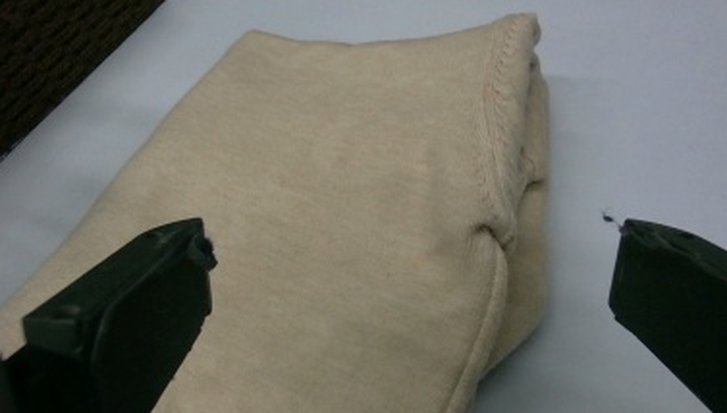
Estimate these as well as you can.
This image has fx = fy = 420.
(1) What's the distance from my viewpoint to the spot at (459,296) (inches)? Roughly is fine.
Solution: 6in
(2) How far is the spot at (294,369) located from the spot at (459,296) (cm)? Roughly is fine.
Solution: 7cm
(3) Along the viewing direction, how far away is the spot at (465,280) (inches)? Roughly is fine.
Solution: 6in
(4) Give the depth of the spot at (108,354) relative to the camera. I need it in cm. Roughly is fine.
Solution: 6cm
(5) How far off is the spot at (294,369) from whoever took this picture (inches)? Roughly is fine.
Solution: 6in
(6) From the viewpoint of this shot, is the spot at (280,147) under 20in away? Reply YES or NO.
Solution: YES
